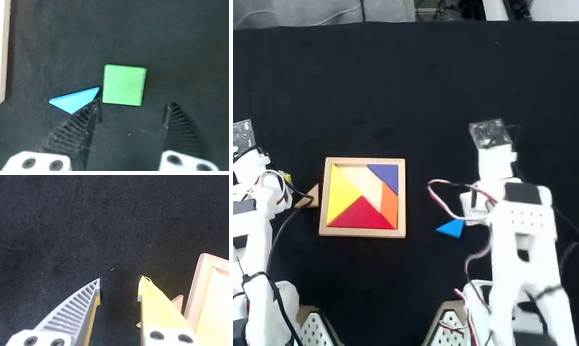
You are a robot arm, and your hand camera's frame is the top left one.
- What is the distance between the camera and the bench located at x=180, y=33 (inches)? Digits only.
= 5.8
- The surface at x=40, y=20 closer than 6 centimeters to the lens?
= no
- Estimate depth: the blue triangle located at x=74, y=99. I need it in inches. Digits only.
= 6.1
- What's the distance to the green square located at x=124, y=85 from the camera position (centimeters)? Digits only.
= 14.8
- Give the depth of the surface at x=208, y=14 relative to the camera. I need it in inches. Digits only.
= 5.7
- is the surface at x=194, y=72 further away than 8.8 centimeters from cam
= yes
